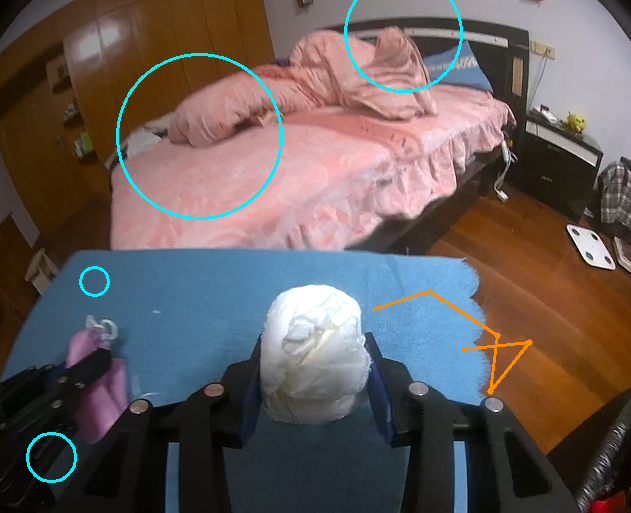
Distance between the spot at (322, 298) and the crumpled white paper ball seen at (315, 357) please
2.3 centimetres
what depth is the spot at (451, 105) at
88.4 centimetres
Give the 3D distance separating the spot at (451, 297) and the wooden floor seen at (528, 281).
88.7 centimetres
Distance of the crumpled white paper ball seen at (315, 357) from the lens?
8.4 centimetres
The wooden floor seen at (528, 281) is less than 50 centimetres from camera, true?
No
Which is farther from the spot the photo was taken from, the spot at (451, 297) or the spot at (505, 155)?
The spot at (505, 155)
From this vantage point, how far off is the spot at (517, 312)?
65.0 centimetres
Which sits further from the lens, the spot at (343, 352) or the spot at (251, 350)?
The spot at (251, 350)
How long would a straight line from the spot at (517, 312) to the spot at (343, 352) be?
87.4 centimetres
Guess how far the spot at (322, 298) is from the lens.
9.8 centimetres
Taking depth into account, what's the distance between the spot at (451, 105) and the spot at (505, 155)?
39.8 centimetres
